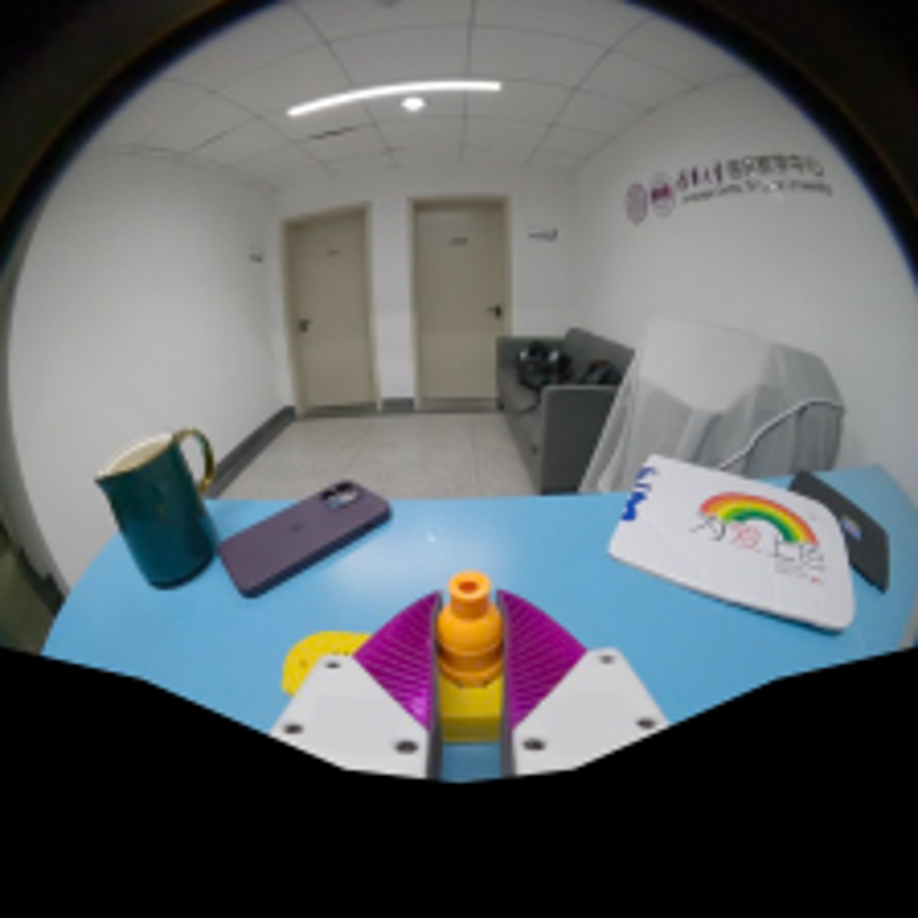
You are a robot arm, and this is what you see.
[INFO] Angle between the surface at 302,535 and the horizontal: 1 deg
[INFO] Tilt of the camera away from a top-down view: 63 deg
